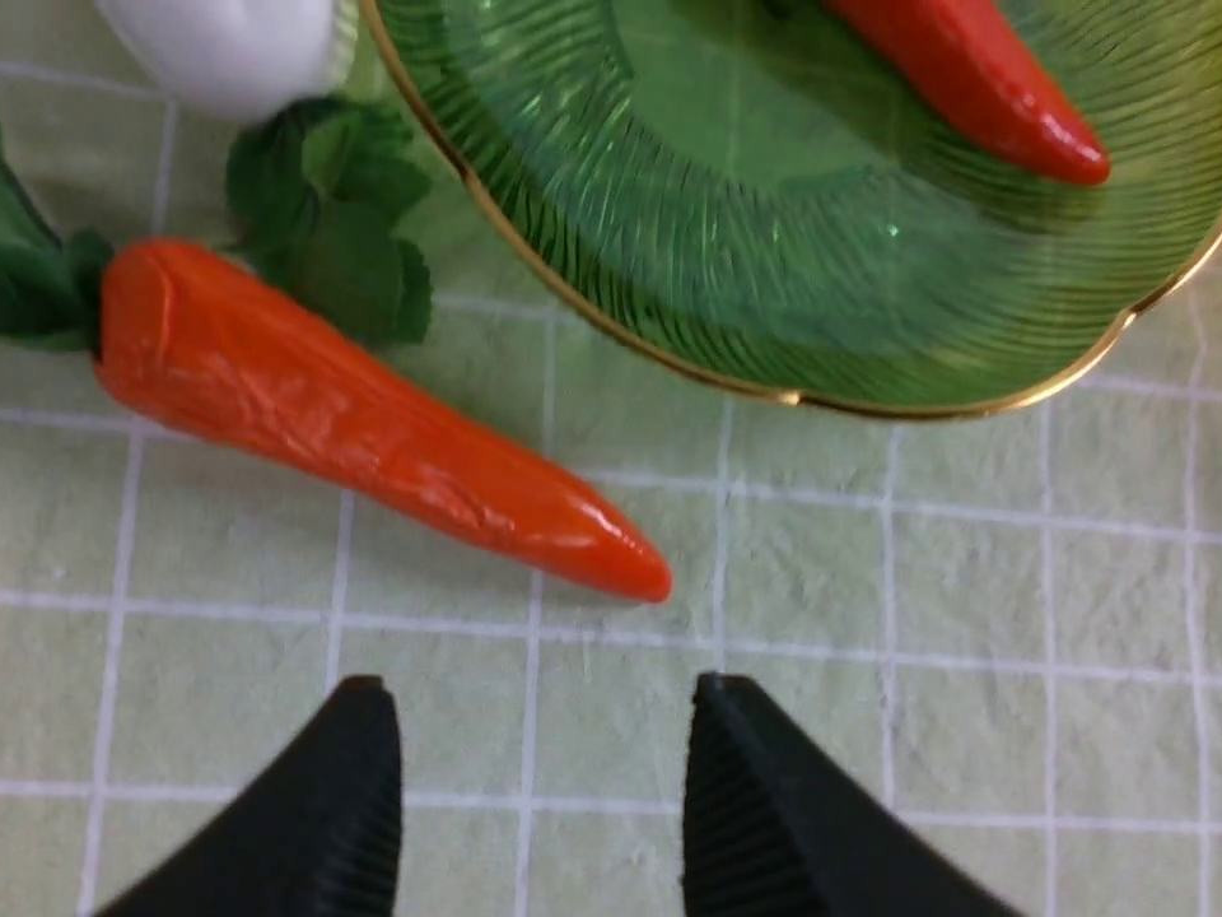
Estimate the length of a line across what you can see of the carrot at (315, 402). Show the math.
Real size: about 14.2 cm
Opposite edges: (103, 296), (670, 579)
Size in the image = sqrt((670 - 103)^2 + (579 - 296)^2) = 634 px
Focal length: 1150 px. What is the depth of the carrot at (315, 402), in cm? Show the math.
Distance from the camera = focal length * real size / size in the image = 1150 * 14.2 / 634 = 25.8 cm
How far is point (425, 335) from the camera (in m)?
0.281
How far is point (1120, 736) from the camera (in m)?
0.314
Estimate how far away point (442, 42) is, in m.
0.284
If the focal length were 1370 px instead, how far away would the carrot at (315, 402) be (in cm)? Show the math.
Distance from the camera = focal length * real size / size in the image = 1370 * 14.2 / 634 = 30.7 cm
